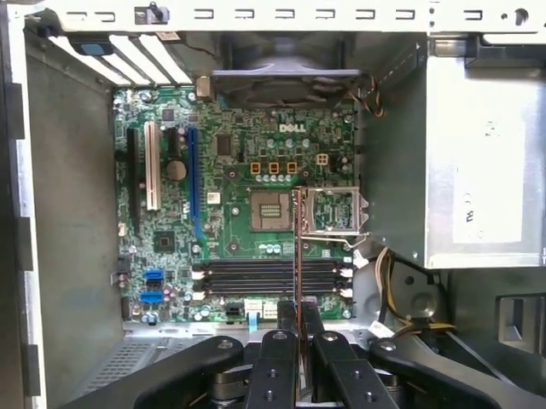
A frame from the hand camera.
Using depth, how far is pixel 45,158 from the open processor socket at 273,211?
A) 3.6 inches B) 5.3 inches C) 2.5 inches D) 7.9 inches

D

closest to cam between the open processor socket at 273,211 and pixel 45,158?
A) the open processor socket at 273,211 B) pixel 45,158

B

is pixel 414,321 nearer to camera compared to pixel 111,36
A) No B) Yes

A

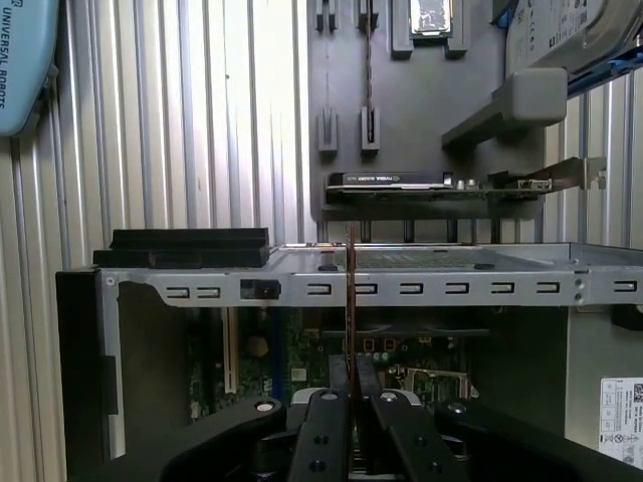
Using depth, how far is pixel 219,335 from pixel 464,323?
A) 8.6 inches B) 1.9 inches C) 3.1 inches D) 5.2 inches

A

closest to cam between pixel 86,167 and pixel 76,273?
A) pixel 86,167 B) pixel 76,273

B

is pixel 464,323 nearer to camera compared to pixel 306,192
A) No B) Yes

B

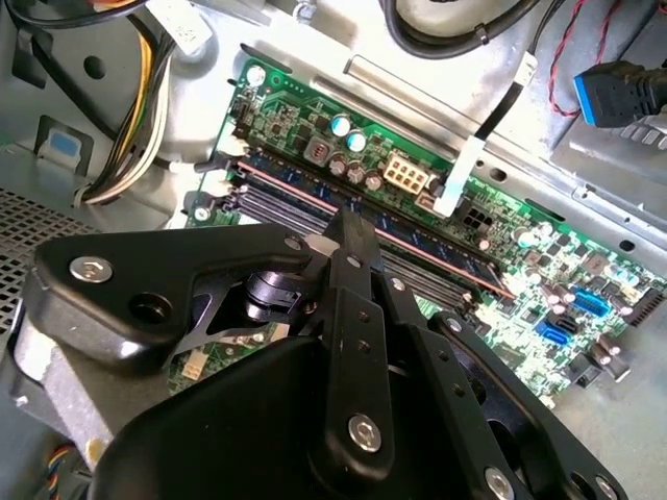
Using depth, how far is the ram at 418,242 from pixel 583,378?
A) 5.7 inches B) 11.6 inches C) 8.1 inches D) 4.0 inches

A

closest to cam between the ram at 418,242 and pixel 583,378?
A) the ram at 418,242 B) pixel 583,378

A

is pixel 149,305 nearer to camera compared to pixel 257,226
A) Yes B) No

A

